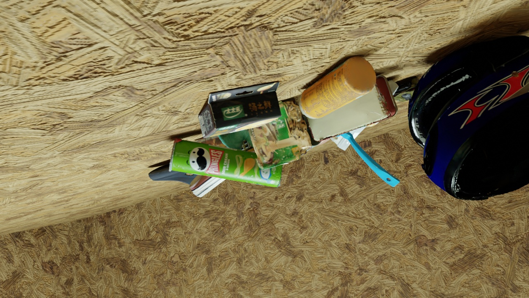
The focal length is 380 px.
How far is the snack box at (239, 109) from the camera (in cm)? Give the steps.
Opposite edges: (198, 117), (278, 102)
Actual size parallel to the image plane ≈ 13.3 cm
Apparent size = √((278 − 198)² + (117 − 102)²) = 81 px
Depth = focal length × actual size / apparent size = 380 × 13.3 / 81 = 62.4 cm
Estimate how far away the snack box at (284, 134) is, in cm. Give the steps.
Opposite edges: (280, 102), (296, 160)
Actual size parallel to the image plane ≈ 12.2 cm
Apparent size = √((296 − 280)² + (160 − 102)²) = 60 px
Depth = focal length × actual size / apparent size = 380 × 12.2 / 60 = 77.3 cm
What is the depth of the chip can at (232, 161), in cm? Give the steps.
Opposite edges: (171, 154), (281, 171)
Actual size parallel to the image plane ≈ 23.9 cm
Apparent size = √((281 − 171)² + (171 − 154)²) = 111 px
Depth = focal length × actual size / apparent size = 380 × 23.9 / 111 = 81.8 cm
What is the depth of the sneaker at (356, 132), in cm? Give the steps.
Opposite edges: (337, 146), (398, 86)
Actual size parallel to the image plane ≈ 20.0 cm
Apparent size = √((398 − 337)² + (146 − 86)²) = 86 px
Depth = focal length × actual size / apparent size = 380 × 20.0 / 86 = 88.4 cm
